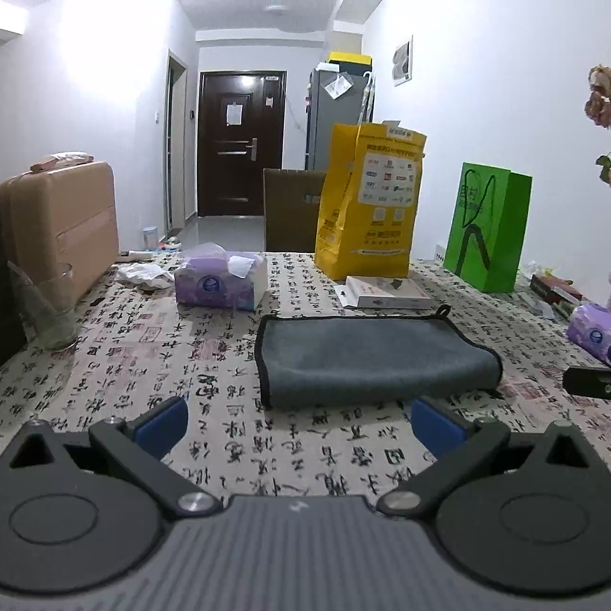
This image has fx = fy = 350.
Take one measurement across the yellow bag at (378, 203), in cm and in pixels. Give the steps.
Actual size ~ 19.3 cm
Endpoints: (321, 196), (417, 209)
Size in pixels = sqrt((417 - 321)**2 + (209 - 196)**2) = 97 px
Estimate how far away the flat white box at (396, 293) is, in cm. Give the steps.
Actual size ~ 15.0 cm
Endpoints: (342, 292), (427, 294)
Size in pixels = sqrt((427 - 342)**2 + (294 - 292)**2) = 85 px
Depth = focal length * actual size / size in pixels = 350 * 15.0 / 85 = 61.8 cm
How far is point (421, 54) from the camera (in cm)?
162.8
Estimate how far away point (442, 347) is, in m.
0.432
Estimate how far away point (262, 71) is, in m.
3.841
